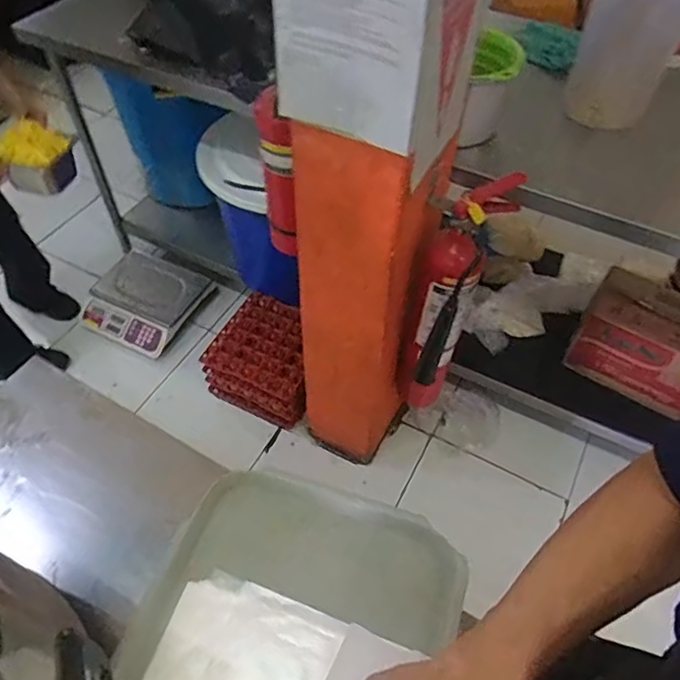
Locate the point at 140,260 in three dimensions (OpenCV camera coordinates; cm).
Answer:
(-68.8, -27.3, 195.0)

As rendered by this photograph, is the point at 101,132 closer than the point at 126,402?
No

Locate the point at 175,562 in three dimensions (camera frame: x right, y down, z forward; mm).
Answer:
(-178, 240, 611)

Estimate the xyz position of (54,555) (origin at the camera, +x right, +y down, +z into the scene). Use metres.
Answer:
(-0.308, 0.232, 0.611)

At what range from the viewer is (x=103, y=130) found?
2323mm

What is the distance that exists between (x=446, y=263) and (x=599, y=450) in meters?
0.852

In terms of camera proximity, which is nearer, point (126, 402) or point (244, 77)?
point (244, 77)

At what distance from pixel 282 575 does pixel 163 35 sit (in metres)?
1.199

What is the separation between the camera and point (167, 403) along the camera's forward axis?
5.512 ft

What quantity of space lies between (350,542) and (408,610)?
8.9 centimetres

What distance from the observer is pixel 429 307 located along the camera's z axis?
1.122m

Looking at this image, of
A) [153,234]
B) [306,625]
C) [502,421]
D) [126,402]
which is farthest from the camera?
[153,234]

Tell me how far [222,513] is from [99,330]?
139.3 centimetres

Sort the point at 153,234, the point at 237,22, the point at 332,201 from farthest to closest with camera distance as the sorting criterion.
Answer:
the point at 153,234, the point at 237,22, the point at 332,201

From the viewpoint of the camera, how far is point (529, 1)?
218.0cm

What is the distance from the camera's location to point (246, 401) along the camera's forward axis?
1.651 metres

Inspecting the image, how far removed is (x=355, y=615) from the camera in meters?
0.586

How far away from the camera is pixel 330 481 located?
1608mm

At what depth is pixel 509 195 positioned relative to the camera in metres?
1.063

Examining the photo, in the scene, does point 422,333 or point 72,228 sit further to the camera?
point 72,228

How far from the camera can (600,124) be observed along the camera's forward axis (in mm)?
1379

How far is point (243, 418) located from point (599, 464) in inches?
40.18

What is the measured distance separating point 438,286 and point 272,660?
0.704m
